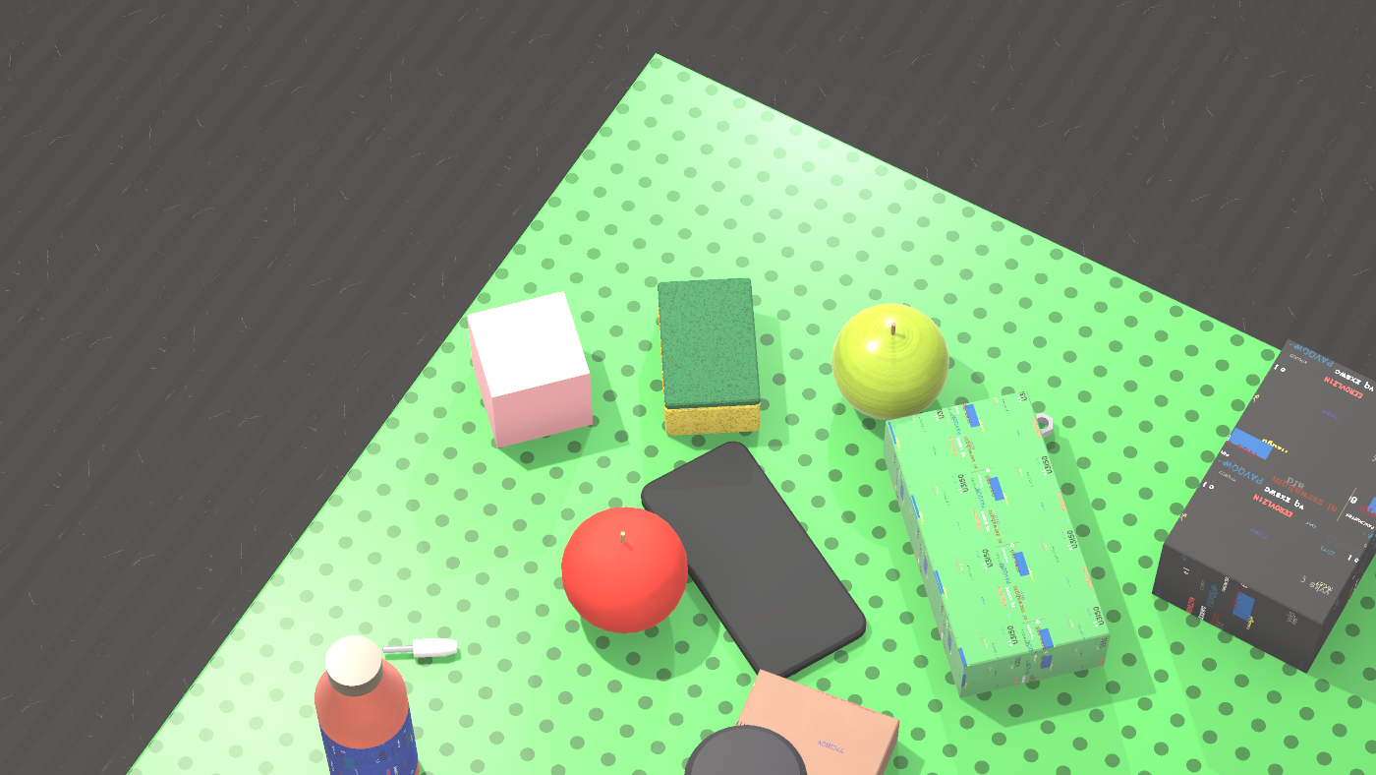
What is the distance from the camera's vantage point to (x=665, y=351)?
2072 mm

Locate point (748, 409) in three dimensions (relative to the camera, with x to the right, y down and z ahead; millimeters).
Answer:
(36, 13, 2063)

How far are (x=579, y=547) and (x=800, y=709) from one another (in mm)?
156

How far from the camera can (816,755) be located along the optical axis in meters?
1.947

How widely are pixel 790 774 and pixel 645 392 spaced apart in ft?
1.119

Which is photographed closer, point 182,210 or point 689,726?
point 689,726

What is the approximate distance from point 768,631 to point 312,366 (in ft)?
3.196

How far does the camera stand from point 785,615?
6.608 feet

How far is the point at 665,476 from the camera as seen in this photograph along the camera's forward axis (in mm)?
2062

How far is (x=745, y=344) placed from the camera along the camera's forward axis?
6.805 ft

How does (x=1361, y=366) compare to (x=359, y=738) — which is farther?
(x=1361, y=366)

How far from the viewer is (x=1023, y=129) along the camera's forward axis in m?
3.019

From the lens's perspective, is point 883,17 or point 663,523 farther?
point 883,17

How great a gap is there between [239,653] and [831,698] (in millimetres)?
345

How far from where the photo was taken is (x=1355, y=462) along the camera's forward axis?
200.1 centimetres

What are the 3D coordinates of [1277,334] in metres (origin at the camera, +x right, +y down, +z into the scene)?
(0.494, -0.044, 2.910)

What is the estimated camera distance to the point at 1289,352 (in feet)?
6.692
